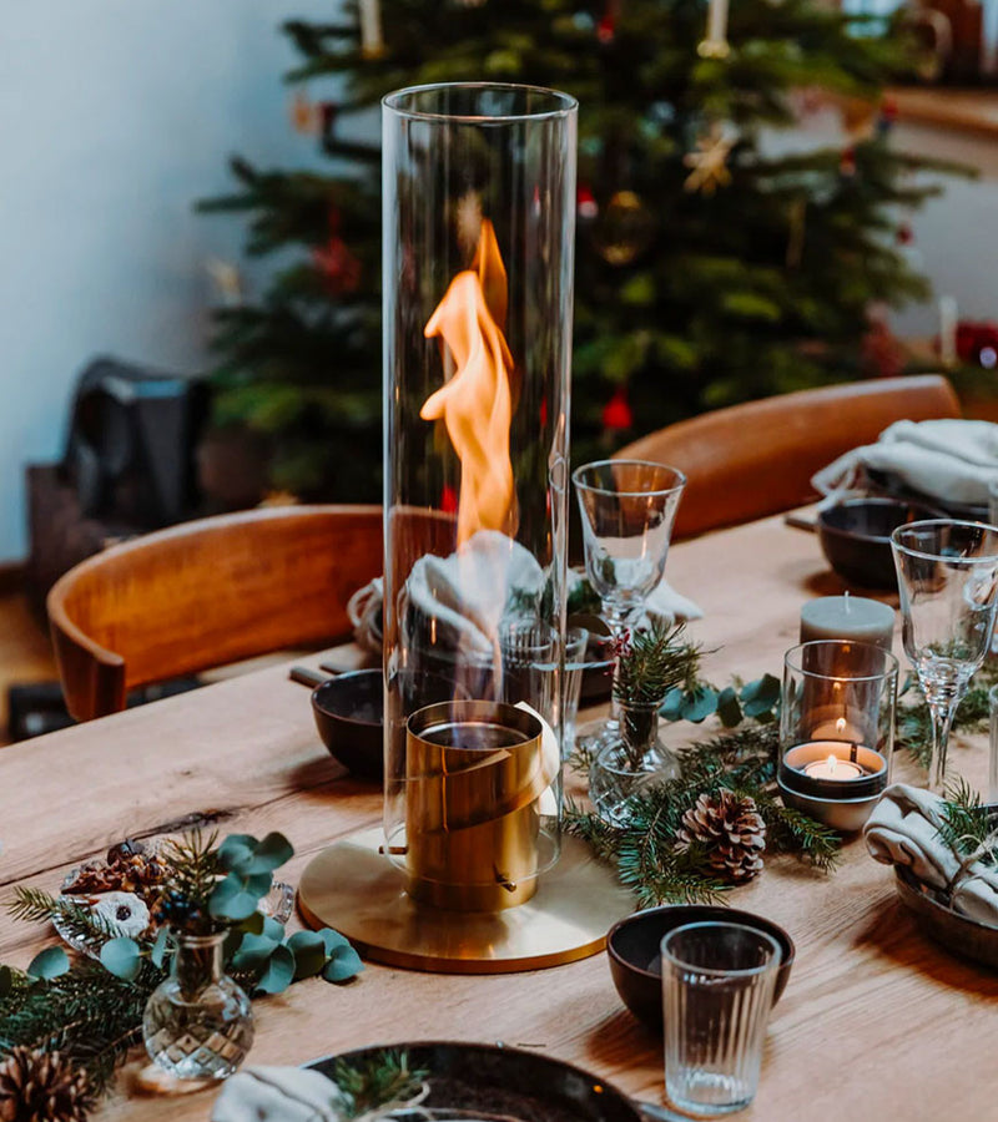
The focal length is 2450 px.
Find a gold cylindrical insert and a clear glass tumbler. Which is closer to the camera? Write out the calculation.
Gold cylindrical insert: pixel (473, 803), depth ≈ 144.6 cm
Clear glass tumbler: pixel (716, 1012), depth ≈ 126.5 cm
Comparison: 126.5 < 144.6
Closer: clear glass tumbler
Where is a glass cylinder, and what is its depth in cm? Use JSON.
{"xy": [477, 476], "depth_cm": 144.2}
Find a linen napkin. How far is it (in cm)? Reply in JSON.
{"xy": [482, 589], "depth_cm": 146.0}
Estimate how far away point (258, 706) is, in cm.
179.2
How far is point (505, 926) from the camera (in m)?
1.447
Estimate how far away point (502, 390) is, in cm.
143.3
